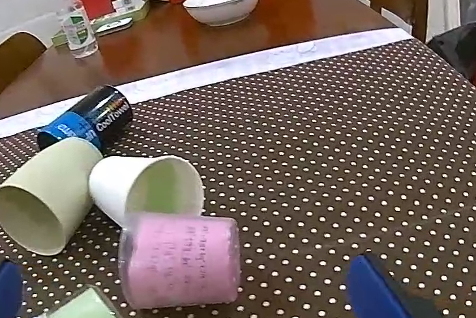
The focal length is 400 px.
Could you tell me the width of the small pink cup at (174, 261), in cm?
Around 7.7 cm.
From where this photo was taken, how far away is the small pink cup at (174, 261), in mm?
Around 237 mm.
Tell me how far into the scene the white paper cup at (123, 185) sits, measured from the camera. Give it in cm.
Around 29.7 cm.
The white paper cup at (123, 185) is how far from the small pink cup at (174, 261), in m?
Around 0.083 m.
